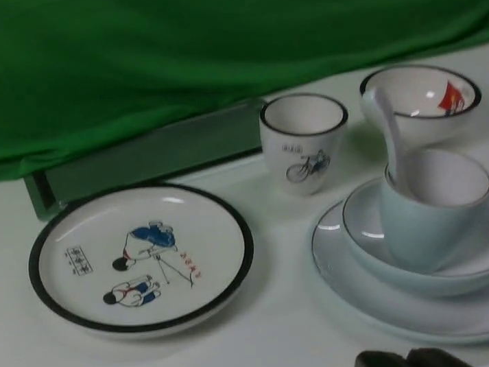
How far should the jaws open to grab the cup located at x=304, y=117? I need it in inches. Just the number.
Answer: 2.7
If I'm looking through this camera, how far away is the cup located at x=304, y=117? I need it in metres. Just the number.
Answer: 0.583
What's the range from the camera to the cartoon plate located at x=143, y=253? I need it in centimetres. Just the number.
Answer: 54.3
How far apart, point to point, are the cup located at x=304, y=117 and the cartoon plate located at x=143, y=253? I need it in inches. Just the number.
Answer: 7.9
